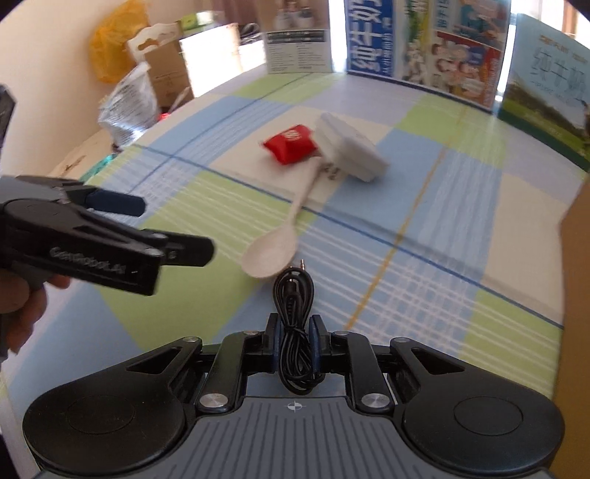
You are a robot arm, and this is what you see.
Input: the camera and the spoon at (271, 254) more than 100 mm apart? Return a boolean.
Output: True
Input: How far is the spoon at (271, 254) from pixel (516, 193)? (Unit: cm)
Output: 26.6 cm
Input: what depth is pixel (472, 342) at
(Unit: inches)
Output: 5.9 in
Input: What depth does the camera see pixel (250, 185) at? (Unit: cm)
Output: 26.1 cm
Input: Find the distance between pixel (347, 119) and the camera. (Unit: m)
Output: 0.322 m
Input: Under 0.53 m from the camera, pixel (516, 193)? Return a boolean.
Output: True
